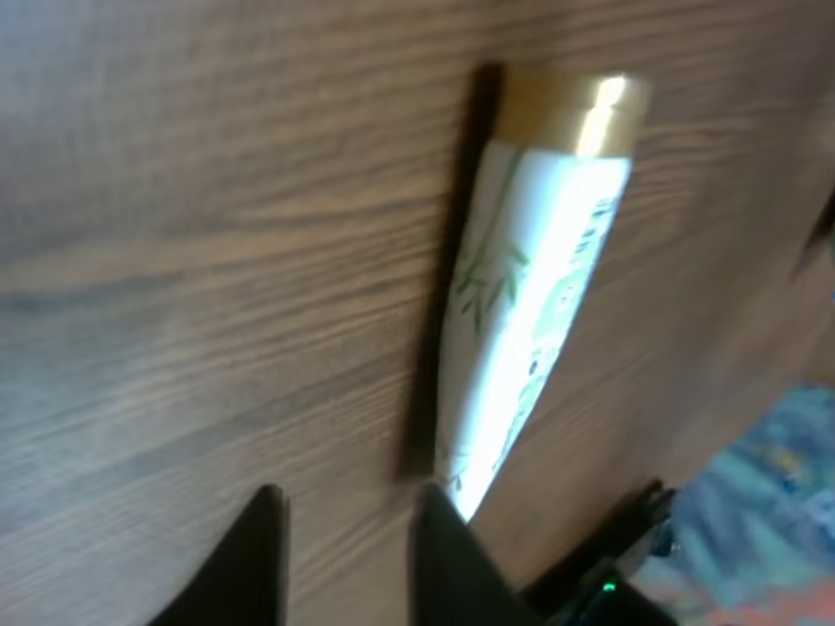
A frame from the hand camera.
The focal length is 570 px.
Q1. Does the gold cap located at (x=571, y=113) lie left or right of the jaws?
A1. Right

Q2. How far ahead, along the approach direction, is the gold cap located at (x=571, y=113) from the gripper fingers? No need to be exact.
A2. 12 centimeters

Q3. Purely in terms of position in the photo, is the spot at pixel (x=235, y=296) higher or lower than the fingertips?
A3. Higher

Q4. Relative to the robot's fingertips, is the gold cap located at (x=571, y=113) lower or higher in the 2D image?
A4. Higher

